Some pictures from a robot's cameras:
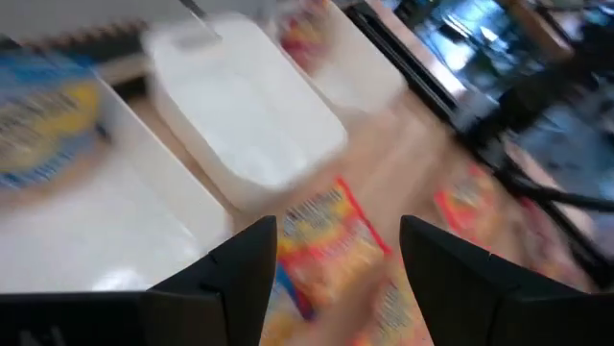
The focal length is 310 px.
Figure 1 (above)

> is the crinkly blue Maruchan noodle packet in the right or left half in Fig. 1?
left
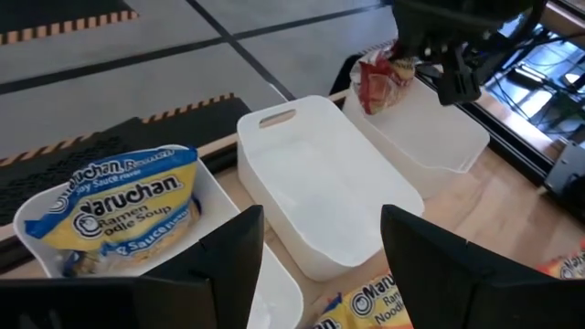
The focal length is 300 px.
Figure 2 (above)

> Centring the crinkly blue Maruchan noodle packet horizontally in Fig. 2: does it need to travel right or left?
right
